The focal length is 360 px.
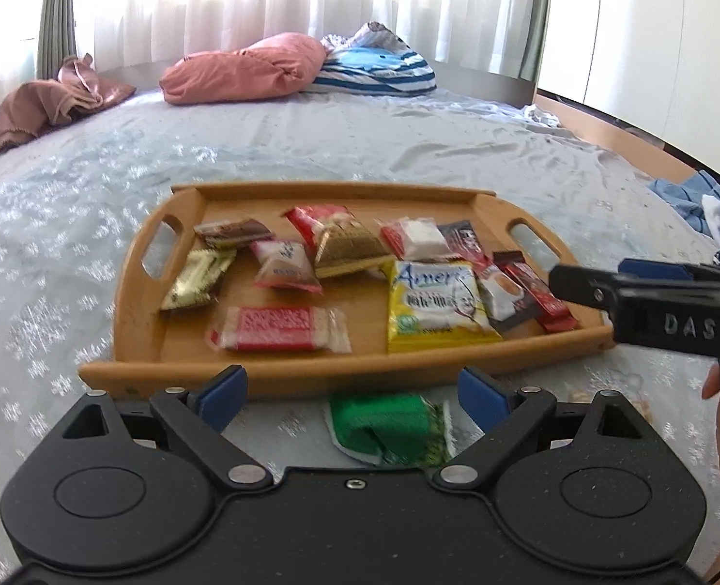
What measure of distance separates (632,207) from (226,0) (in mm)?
1639

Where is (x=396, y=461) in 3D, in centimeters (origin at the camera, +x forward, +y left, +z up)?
(15.8, -1.7, -8.0)

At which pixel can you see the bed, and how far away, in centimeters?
(309, 137), 61.2 centimeters

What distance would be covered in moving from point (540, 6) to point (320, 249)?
6.236 ft

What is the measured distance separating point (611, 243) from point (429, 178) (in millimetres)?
275

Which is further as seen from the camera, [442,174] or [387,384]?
[442,174]

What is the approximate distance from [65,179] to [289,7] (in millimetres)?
1337

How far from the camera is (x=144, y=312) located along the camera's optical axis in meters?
0.20

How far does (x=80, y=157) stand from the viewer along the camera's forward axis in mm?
456

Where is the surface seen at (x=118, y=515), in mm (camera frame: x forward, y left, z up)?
(42, 40, -38)

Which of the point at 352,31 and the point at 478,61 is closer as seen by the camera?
the point at 352,31

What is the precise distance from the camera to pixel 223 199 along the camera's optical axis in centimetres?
35.4

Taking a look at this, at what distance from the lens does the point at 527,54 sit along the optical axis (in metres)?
1.40

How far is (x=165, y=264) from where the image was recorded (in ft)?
0.82

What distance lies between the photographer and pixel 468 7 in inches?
48.96

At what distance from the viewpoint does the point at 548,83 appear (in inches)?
50.11

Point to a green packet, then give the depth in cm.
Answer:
[389, 432], 15.6 cm

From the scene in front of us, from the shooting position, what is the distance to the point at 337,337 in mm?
219

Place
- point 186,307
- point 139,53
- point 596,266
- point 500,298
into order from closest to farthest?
point 186,307
point 500,298
point 596,266
point 139,53
